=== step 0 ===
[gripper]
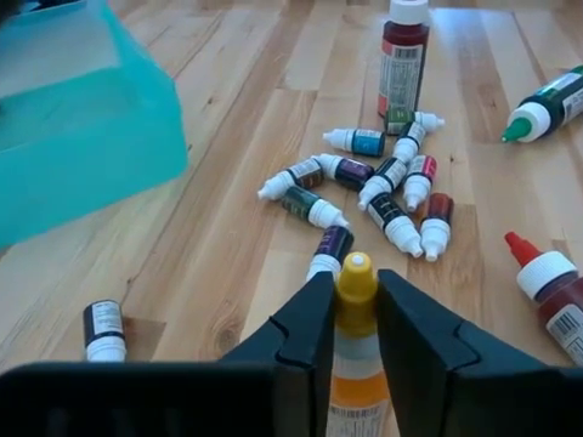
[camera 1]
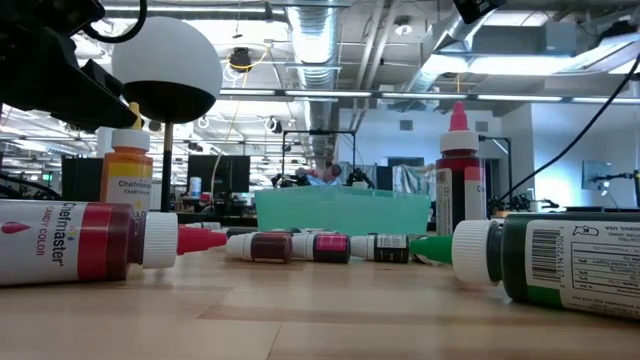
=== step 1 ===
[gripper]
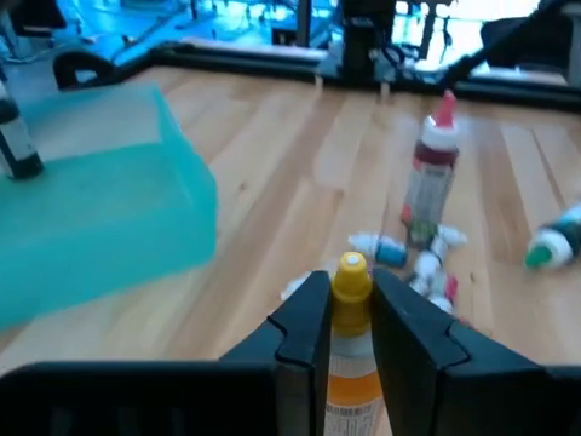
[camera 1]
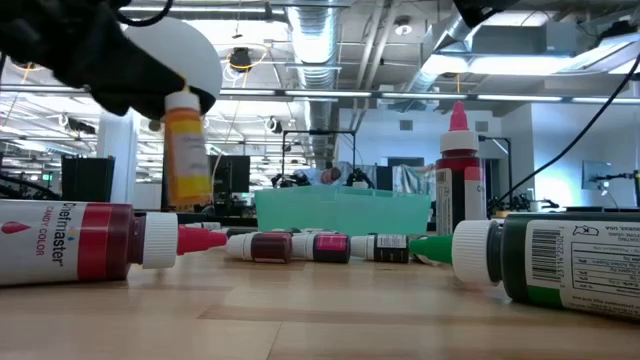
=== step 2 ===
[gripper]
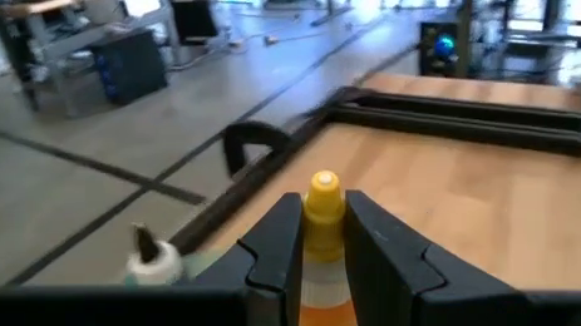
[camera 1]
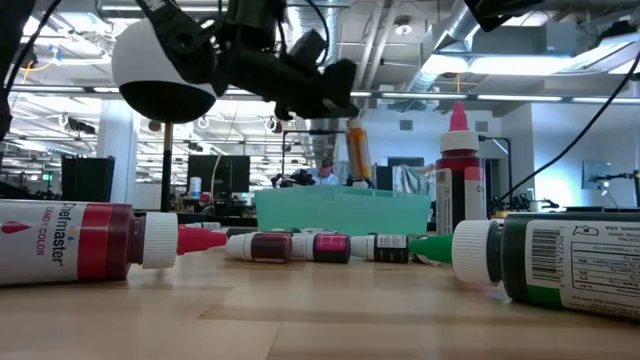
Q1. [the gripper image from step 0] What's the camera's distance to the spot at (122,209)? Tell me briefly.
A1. Estimated at 295 mm.

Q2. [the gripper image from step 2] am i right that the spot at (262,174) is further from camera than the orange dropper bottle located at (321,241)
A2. yes

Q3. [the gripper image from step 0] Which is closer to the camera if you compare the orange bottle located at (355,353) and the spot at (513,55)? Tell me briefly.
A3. Looks like the orange bottle located at (355,353).

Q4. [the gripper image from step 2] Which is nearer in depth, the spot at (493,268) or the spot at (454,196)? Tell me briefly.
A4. Pretty sure it's the spot at (493,268).

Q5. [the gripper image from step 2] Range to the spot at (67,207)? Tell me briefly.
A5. Close to 1982 mm.

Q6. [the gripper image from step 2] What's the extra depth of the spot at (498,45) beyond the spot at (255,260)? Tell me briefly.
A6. Roughly 2238 mm.

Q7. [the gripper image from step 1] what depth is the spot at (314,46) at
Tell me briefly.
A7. That's 1939 mm.

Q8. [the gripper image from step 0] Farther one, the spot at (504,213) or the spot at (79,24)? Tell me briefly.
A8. Probably the spot at (79,24).

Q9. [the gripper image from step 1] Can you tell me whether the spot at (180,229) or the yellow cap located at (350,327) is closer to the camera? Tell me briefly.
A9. The yellow cap located at (350,327), it seems.

